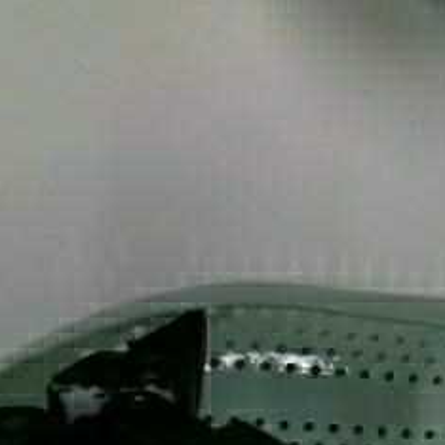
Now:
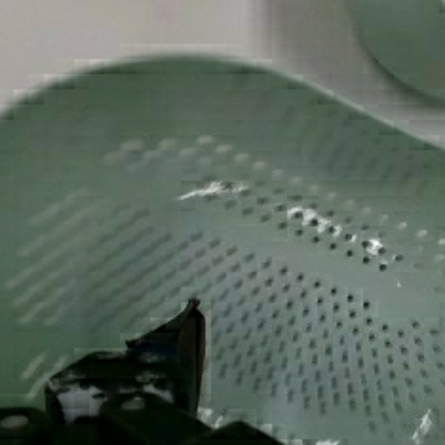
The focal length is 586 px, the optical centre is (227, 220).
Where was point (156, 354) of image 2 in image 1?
on the gripper
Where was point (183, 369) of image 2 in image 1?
on the gripper
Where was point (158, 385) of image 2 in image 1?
on the gripper
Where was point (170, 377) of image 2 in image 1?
on the gripper
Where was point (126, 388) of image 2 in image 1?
on the gripper
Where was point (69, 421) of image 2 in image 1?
on the gripper
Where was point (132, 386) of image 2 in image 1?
on the gripper
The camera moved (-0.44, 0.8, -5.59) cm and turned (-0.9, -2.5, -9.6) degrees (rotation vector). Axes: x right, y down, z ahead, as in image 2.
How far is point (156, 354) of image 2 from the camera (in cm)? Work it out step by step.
Match in image 1: it moves with the camera, so can't triangulate
Depth ≈ 12.4 cm
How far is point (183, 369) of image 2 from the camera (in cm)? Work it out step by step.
Match in image 1: it moves with the camera, so can't triangulate
Depth ≈ 12.0 cm
